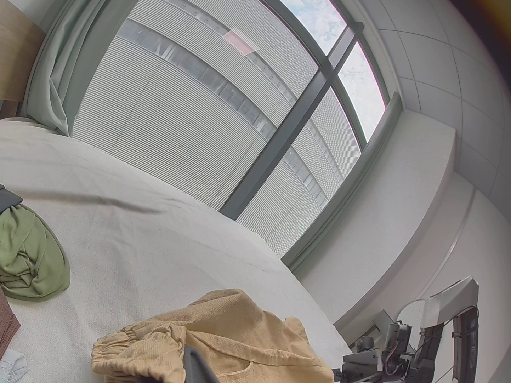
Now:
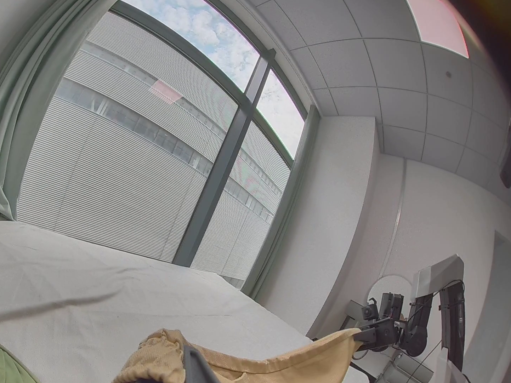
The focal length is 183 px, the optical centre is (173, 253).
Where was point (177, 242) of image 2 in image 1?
[226, 195]
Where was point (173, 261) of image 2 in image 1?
[220, 210]
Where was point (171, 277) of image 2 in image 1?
[216, 221]
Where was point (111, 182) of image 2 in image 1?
[172, 117]
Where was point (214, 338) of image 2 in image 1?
[250, 284]
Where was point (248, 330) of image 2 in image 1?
[282, 293]
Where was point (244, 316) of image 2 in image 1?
[279, 281]
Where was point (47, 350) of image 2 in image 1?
[82, 231]
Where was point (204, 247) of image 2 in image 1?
[253, 208]
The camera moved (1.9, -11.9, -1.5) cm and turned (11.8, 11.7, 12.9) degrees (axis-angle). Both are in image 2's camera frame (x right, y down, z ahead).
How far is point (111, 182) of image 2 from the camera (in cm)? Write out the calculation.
Same point in image 1: (172, 117)
Lens distortion: too large to triangulate
Depth ≈ 109.2 cm
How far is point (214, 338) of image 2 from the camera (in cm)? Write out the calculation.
Same point in image 1: (250, 284)
Lens distortion: too large to triangulate
Depth ≈ 58.2 cm
